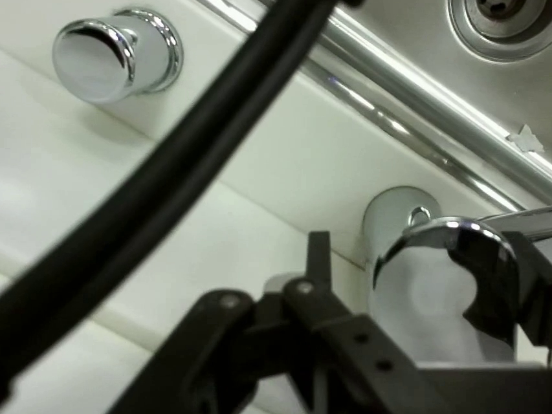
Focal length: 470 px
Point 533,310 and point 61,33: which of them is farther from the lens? point 61,33
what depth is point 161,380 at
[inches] 3.6
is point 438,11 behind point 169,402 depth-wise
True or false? true
